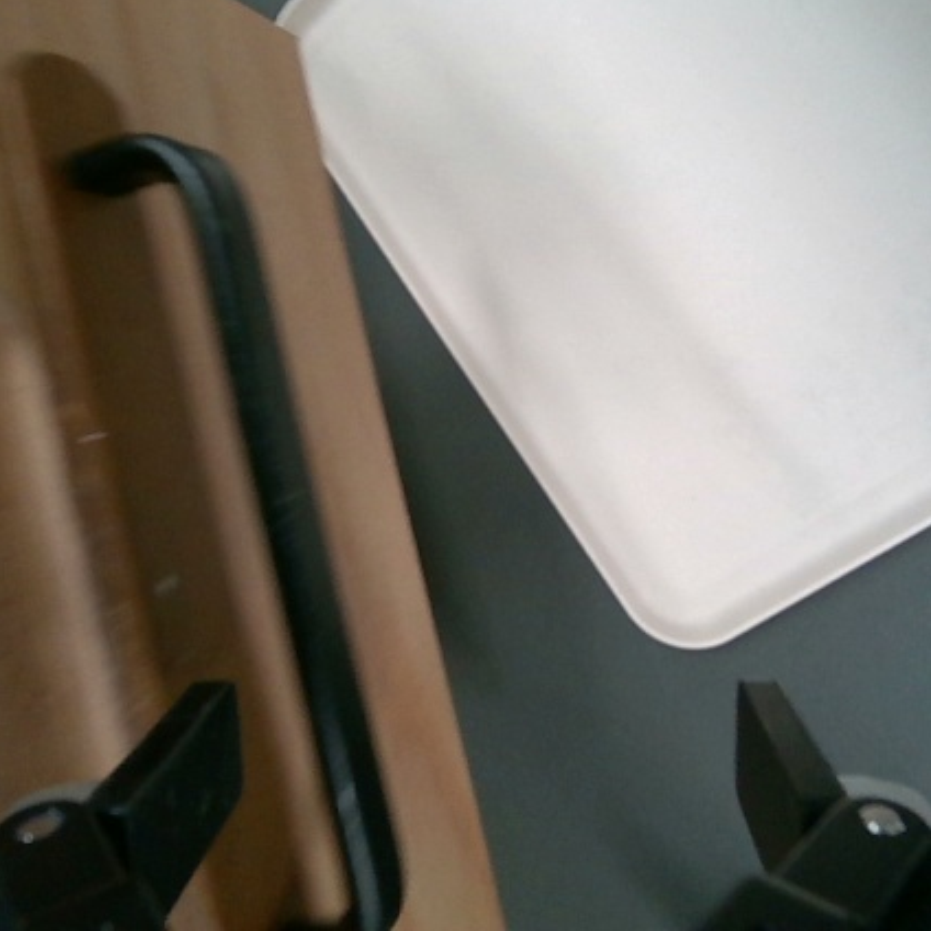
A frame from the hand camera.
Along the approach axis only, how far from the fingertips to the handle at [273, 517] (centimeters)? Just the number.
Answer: 2.6
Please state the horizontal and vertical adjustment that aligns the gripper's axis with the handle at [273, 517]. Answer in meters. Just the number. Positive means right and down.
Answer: (-0.045, -0.027)
